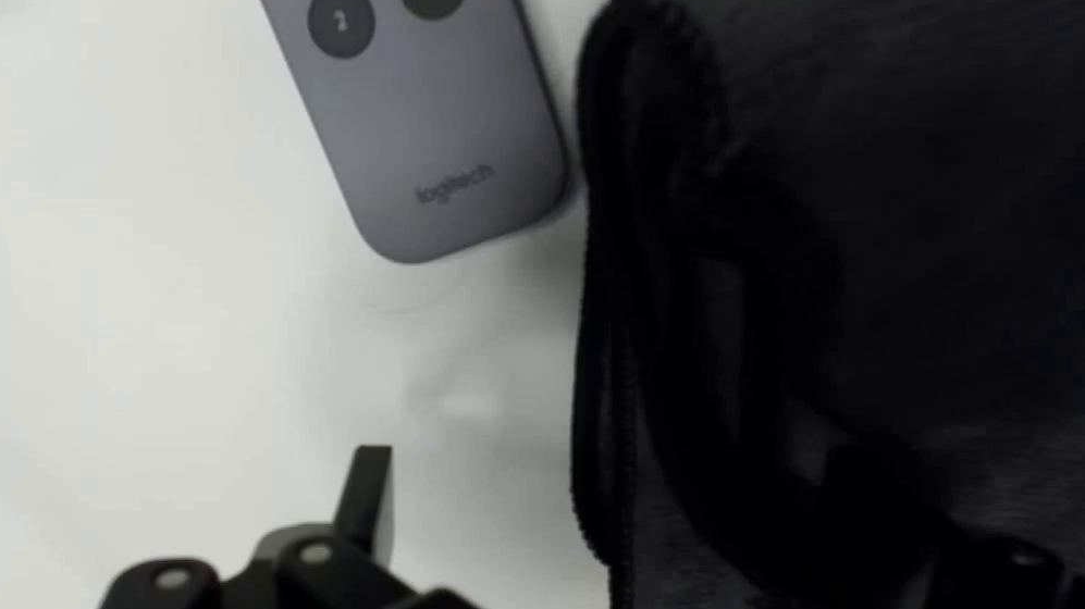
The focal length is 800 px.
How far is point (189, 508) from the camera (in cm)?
21.3
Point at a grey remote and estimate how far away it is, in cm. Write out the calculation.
Pixel: (446, 131)
Edges: (318, 134), (541, 59)
Size in the image = √((541 − 318)² + (134 − 59)²) = 235 px
True size ≈ 4.8 cm
Distance from the camera = focal length × true size / size in the image = 800 × 4.8 / 235 = 16.3 cm
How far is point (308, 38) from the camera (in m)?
0.16
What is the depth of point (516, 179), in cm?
16.7
